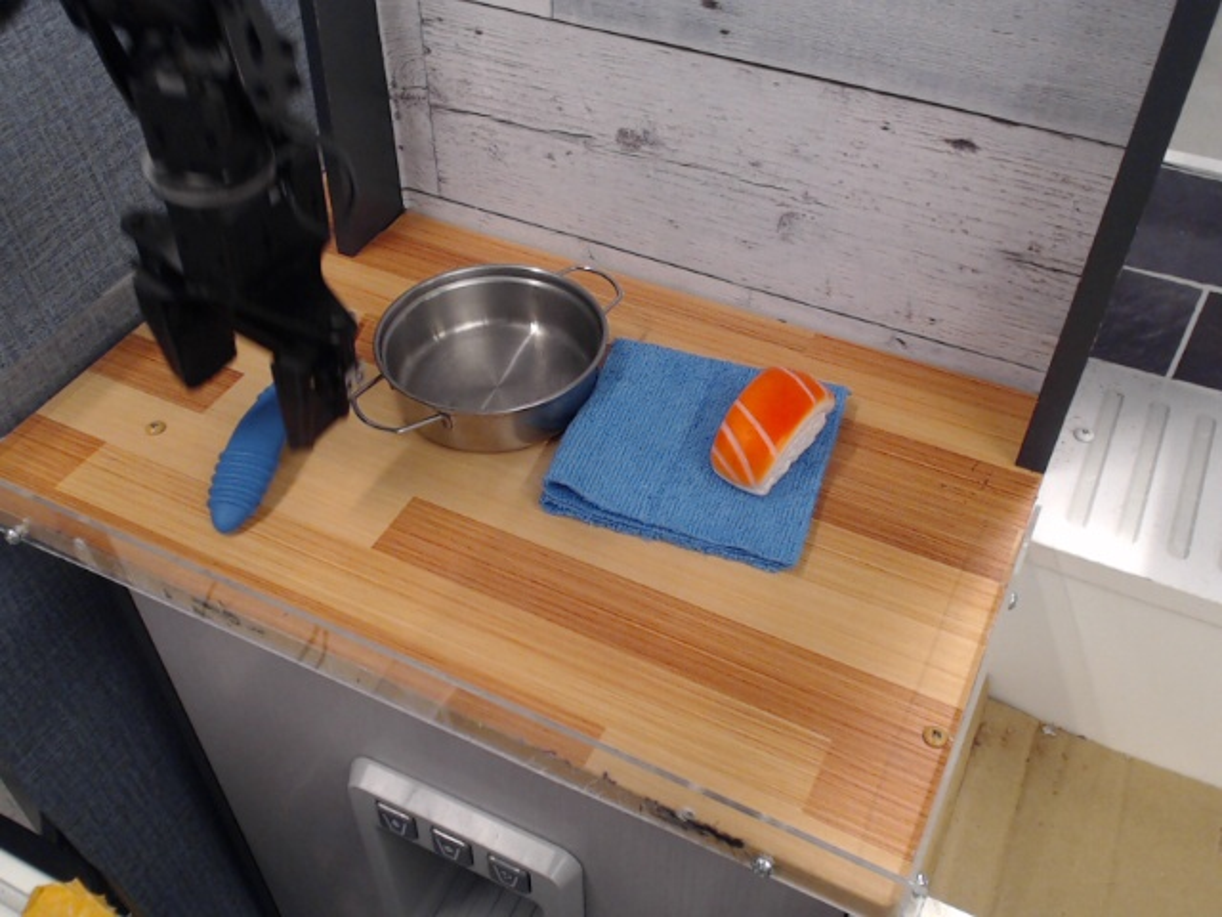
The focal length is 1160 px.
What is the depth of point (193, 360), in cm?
44.5
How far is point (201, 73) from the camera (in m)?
0.338
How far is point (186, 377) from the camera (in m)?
0.446
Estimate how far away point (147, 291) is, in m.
0.415
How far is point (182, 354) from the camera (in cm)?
43.8
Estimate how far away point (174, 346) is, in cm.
43.2
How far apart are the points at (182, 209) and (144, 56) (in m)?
0.045
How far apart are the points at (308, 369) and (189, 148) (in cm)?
8.1
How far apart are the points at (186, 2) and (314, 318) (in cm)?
11.4
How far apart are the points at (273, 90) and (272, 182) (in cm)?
3.2
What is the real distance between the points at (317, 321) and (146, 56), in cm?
9.4
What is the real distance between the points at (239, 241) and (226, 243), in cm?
0.5
